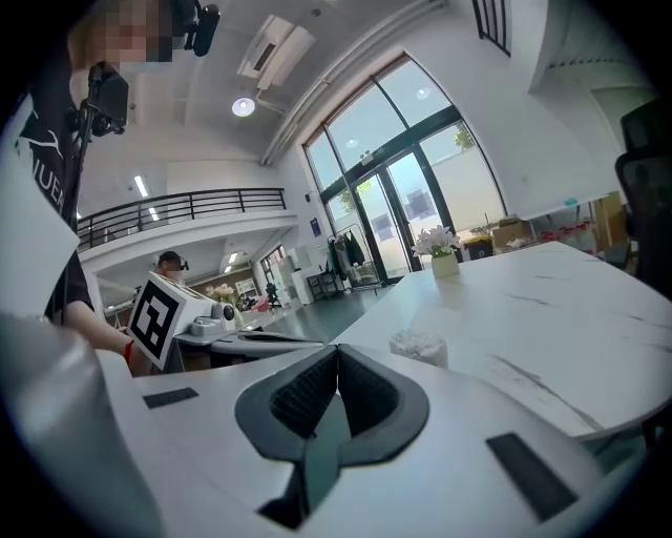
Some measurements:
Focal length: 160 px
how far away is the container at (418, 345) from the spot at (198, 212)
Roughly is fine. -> Looks like 469 cm.
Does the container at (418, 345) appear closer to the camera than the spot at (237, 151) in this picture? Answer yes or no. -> yes
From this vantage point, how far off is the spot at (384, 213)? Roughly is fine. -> Roughly 315 cm from the viewpoint.
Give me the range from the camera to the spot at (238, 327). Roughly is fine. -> Roughly 91 cm from the viewpoint.
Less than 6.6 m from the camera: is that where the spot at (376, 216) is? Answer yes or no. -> yes
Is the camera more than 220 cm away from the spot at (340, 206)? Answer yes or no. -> yes
